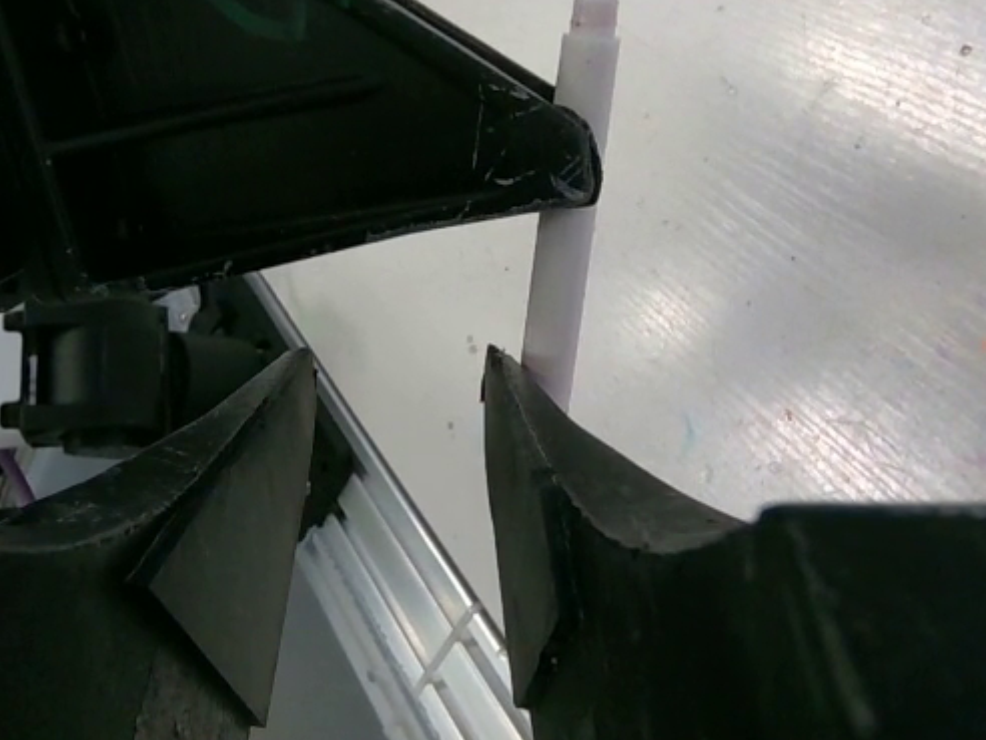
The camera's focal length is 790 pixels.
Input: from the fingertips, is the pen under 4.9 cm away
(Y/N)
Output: N
